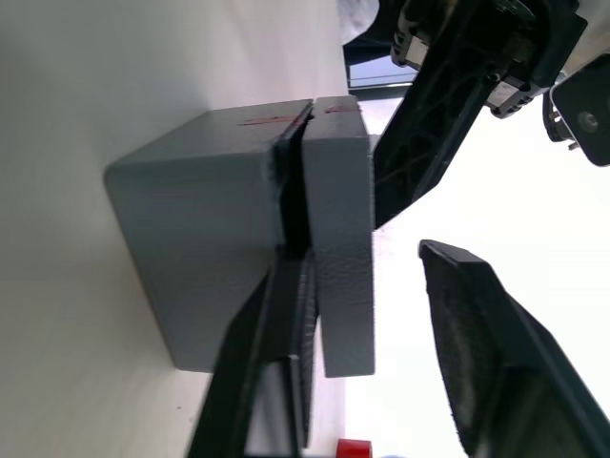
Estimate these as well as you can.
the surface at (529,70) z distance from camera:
12.3 cm
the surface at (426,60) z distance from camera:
12.7 cm
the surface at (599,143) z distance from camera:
14.1 cm
